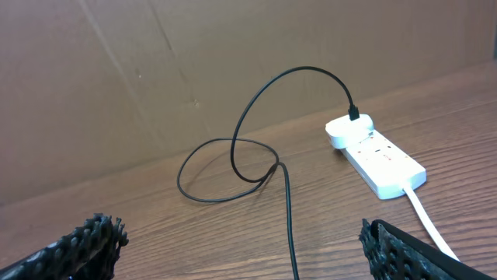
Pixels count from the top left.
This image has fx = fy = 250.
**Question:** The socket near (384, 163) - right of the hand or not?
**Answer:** yep

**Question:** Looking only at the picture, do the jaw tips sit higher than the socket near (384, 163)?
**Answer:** nope

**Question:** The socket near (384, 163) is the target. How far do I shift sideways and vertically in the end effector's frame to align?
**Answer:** right: 183 mm; down: 98 mm

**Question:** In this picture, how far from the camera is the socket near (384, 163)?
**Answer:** 335 mm

